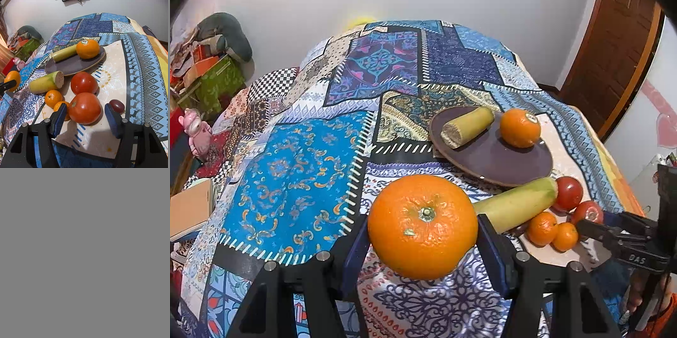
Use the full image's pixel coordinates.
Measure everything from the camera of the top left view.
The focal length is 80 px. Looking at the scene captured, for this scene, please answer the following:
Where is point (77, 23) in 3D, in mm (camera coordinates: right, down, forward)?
(-47, -410, 424)

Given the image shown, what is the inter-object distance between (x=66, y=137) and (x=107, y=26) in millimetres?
481

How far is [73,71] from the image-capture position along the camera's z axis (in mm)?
201

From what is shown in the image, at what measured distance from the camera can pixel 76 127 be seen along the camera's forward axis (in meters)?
0.12

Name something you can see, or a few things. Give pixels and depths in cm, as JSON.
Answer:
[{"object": "dark red grape", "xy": [116, 106], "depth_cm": 10.8}]

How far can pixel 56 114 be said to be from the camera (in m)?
0.09

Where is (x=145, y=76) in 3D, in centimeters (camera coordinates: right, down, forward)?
(12.1, -1.6, 12.3)

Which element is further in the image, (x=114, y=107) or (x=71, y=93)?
(x=71, y=93)

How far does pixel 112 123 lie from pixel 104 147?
0.05 metres

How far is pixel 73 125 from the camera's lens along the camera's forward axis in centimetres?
11.9

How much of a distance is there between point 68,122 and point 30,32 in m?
1.75

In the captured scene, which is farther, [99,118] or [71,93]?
[71,93]

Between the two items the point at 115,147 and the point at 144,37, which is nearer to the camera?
the point at 115,147

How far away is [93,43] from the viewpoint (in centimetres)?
18.9

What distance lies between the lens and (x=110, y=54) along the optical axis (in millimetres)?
205

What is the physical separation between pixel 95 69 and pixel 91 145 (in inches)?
6.33

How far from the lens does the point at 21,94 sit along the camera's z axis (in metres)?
0.22

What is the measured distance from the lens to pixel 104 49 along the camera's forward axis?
0.22m
